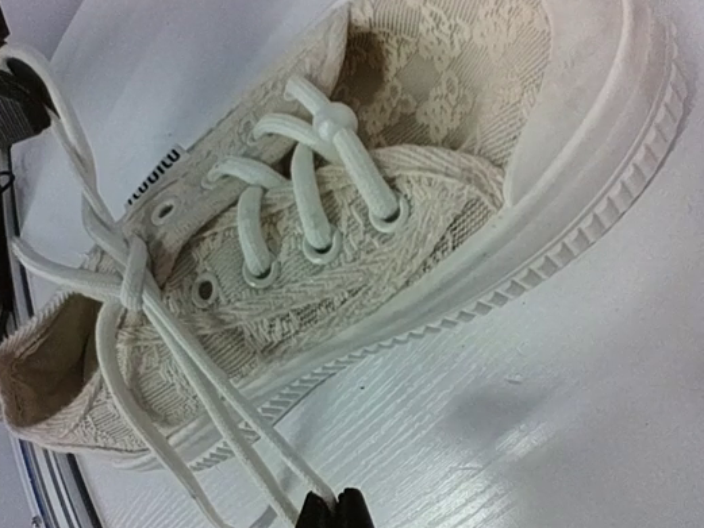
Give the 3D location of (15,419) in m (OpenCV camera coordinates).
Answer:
(-0.114, 0.052, 0.123)

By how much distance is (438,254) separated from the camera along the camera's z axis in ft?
0.291

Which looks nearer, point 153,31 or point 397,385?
point 397,385

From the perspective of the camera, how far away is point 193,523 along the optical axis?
18.6 cm

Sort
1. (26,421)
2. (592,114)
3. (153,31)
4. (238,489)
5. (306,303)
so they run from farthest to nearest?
(153,31), (238,489), (26,421), (306,303), (592,114)

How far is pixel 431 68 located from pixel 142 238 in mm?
82

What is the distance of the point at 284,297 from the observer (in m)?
0.100

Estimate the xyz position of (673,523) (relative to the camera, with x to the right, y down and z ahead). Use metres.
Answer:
(0.085, 0.067, 0.089)

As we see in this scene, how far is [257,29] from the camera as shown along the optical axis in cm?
20.9

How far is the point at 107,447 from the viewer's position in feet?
0.403

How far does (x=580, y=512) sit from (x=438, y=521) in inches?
1.71

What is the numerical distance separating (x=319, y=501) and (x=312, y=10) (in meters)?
0.193

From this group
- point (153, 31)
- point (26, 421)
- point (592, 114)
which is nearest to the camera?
point (592, 114)

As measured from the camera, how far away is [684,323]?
3.86 inches

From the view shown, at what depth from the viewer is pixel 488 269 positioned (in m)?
0.089

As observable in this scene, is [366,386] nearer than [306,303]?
No

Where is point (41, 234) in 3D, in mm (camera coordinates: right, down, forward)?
(-269, -27, 342)

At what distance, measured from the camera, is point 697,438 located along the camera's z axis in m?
0.091

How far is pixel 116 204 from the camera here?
0.261 metres

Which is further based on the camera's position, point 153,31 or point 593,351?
point 153,31

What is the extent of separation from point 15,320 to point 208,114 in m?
0.278

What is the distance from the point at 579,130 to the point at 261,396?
0.309 ft

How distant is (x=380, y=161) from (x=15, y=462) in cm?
43.8
